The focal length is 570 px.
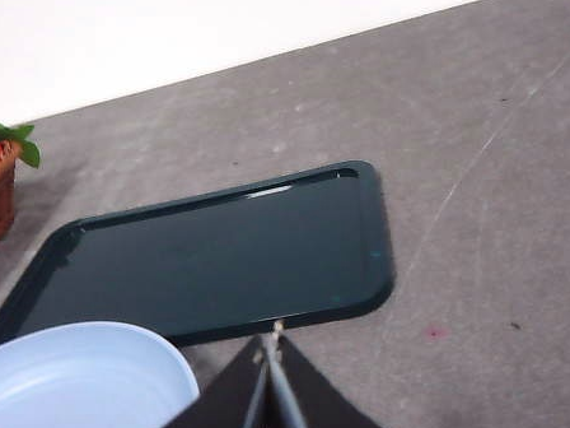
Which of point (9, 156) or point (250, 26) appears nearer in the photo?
point (9, 156)

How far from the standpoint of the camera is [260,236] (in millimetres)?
391

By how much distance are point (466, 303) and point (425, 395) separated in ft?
0.200

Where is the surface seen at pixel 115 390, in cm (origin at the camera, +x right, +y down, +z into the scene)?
(-9.3, 9.7, 30.9)

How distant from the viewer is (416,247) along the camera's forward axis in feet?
1.124

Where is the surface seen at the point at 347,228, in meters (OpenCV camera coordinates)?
(0.041, 0.010, 0.370)

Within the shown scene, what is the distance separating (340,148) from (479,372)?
255mm

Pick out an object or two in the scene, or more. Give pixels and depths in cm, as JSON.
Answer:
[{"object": "flat black tray", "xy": [214, 255], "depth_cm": 38.6}]

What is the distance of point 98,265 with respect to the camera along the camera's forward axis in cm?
41.8

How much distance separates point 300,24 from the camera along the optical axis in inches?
27.92

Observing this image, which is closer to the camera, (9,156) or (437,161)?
(437,161)

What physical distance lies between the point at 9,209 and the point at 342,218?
0.309 m

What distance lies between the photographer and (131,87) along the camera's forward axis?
2.467 ft

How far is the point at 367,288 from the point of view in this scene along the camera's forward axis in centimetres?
31.2

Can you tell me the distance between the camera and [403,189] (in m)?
0.398

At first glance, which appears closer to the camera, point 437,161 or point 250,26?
point 437,161

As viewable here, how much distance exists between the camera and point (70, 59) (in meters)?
0.735

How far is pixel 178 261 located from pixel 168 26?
1.378 ft
